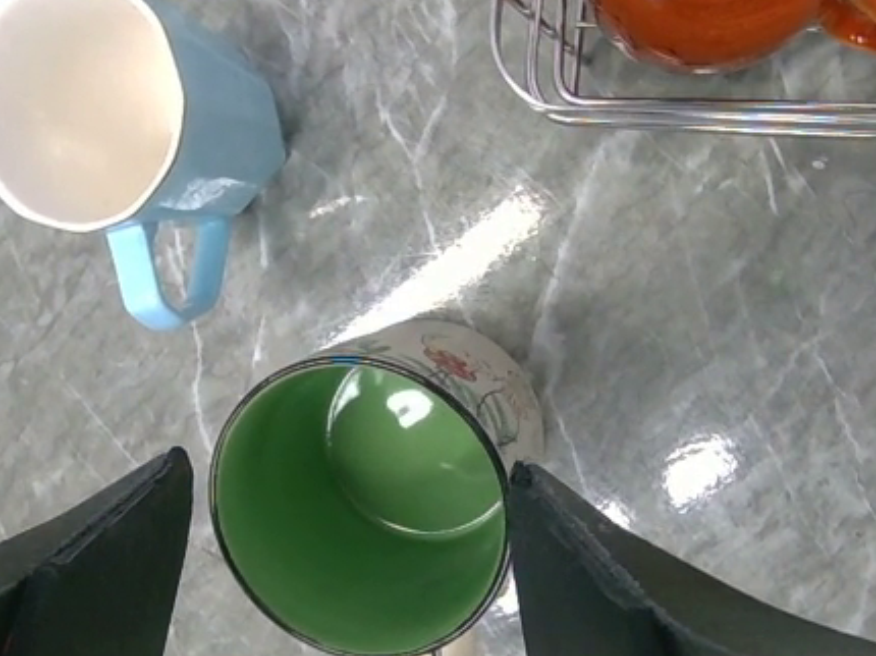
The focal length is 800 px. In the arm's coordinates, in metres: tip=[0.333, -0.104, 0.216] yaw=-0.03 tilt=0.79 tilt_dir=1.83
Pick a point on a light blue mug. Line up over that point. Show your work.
Light blue mug: at (78, 102)
Spot straight below the gripper: (449, 401)
Gap right in the image ≈ -0.142 m
Gap up in the image ≈ 0.098 m
Image right, in the arm's axes = (cos(yaw), sin(yaw)) = (cos(-0.03), sin(-0.03)) = (1.000, -0.030)
Image up, in the arm's axes = (-sin(yaw), cos(yaw)) = (0.030, 1.000)
Move = gap right × image right + gap up × image up = -0.142 × (1.000, -0.030) + 0.098 × (0.030, 1.000) = (-0.139, 0.102) m
Goal = tip + move = (0.333, -0.104) + (-0.139, 0.102) = (0.194, -0.002) m
Distance to move = √((-0.139)² + 0.102²) = 0.172 m
Already lined up (within 0.02 m)? 0.172 ≥ 0.02, so no
